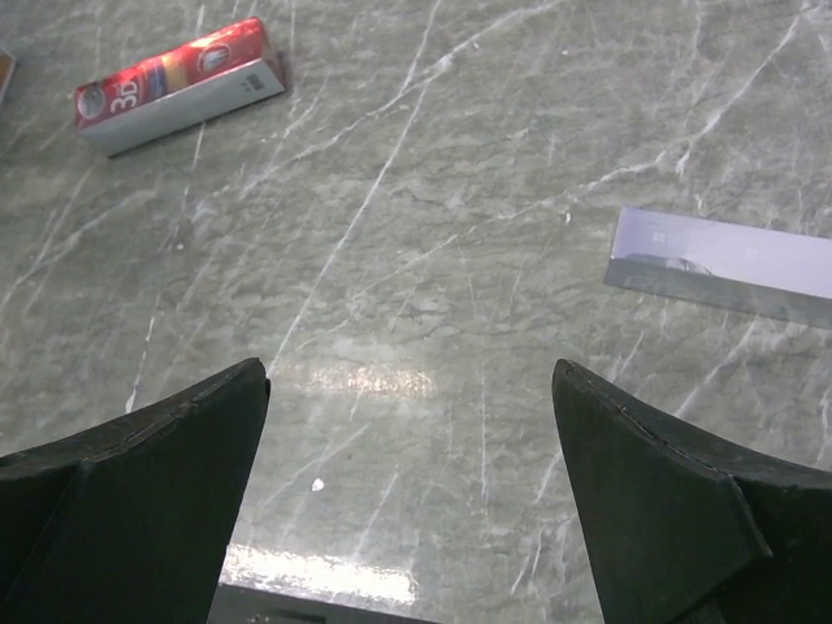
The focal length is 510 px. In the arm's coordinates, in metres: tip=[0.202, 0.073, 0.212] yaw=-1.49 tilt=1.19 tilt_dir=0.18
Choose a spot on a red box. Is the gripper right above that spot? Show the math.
Red box: pixel (226, 70)
Spot straight below the gripper: (492, 428)
Offset right in the picture ≈ -0.217 m
Offset up in the picture ≈ 0.305 m
Picture right, in the arm's axes = (cos(yaw), sin(yaw)) = (cos(-1.49), sin(-1.49)) = (0.081, -0.997)
Picture up, in the arm's axes = (-sin(yaw), cos(yaw)) = (0.997, 0.081)
Move = offset right * picture right + offset up * picture up = -0.217 * (0.081, -0.997) + 0.305 * (0.997, 0.081) = (0.287, 0.241) m
Target = tip + move = (0.202, 0.073) + (0.287, 0.241) = (0.489, 0.314) m
Length of the move = sqrt(0.287^2 + 0.241^2) = 0.375 m
Lined up (within 0.02 m)? 0.375 >= 0.02, so no
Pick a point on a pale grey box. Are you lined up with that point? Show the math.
Pale grey box: pixel (772, 273)
Spot straight below the gripper: (492, 428)
Offset right in the picture ≈ 0.171 m
Offset up in the picture ≈ 0.082 m
Picture right, in the arm's axes = (cos(yaw), sin(yaw)) = (cos(-1.49), sin(-1.49)) = (0.081, -0.997)
Picture up, in the arm's axes = (-sin(yaw), cos(yaw)) = (0.997, 0.081)
Move = offset right * picture right + offset up * picture up = 0.171 * (0.081, -0.997) + 0.082 * (0.997, 0.081) = (0.096, -0.164) m
Target = tip + move = (0.202, 0.073) + (0.096, -0.164) = (0.298, -0.091) m
Length of the move = sqrt(0.096^2 + (-0.164)^2) = 0.190 m
Lined up (within 0.02 m)? 0.190 >= 0.02, so no
